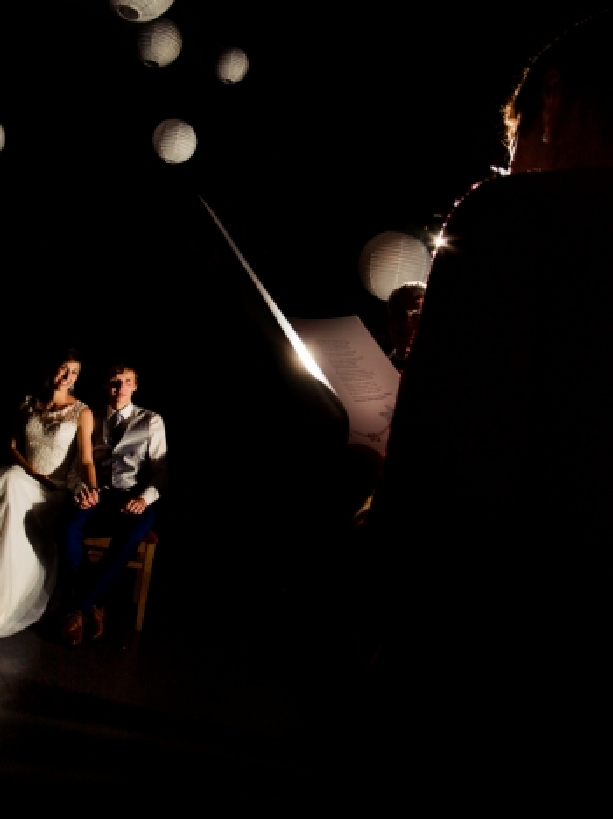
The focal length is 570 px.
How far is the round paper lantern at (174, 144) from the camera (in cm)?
391.5
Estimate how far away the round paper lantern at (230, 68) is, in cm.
379.9
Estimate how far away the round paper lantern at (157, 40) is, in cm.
344.9
